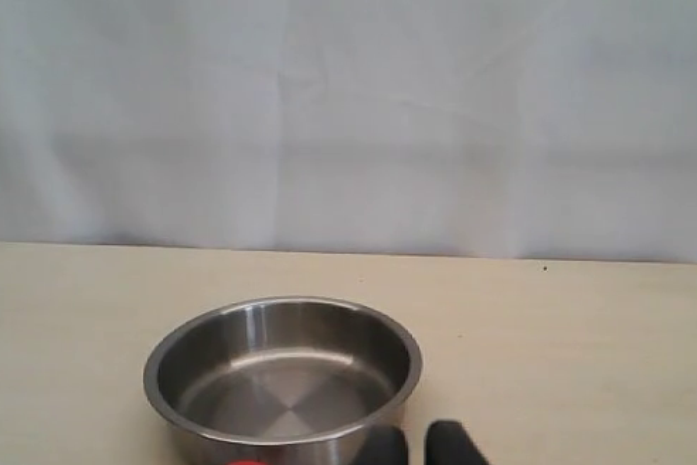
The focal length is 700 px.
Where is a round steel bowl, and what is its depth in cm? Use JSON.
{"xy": [281, 383], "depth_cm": 50.9}
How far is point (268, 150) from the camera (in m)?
0.674
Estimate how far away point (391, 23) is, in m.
0.613
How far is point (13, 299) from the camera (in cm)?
61.4
